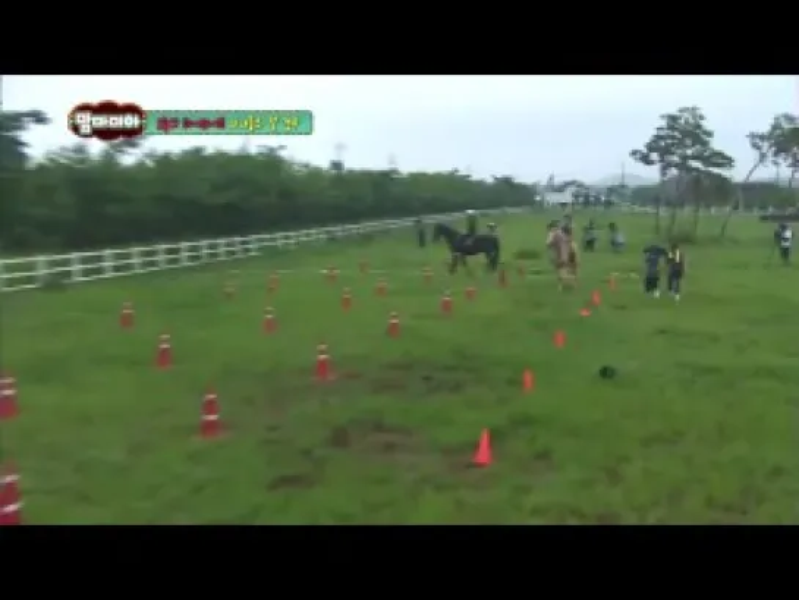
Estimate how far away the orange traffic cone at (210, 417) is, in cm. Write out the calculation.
Opposite edges: (210, 391), (210, 437)
True size ~ 30.9 cm
Size in the image = 437 - 391 = 46 px
Focal length ~ 960 px
Distance from the camera = focal length * true size / size in the image = 960 * 30.9 / 46 = 644.9 cm
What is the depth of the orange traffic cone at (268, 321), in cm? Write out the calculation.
Opposite edges: (269, 306), (269, 333)
True size ~ 31.9 cm
Size in the image = 333 - 306 = 27 px
Distance from the camera = focal length * true size / size in the image = 960 * 31.9 / 27 = 1134.2 cm
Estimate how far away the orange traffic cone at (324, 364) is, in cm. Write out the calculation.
Opposite edges: (323, 343), (323, 380)
True size ~ 32.7 cm
Size in the image = 380 - 343 = 37 px
Distance from the camera = focal length * true size / size in the image = 960 * 32.7 / 37 = 848.4 cm
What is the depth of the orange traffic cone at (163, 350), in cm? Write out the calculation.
Opposite edges: (164, 333), (163, 367)
True size ~ 32.1 cm
Size in the image = sqrt((164 - 163)**2 + (367 - 333)**2) = 34 px
Distance from the camera = focal length * true size / size in the image = 960 * 32.1 / 34 = 906.4 cm
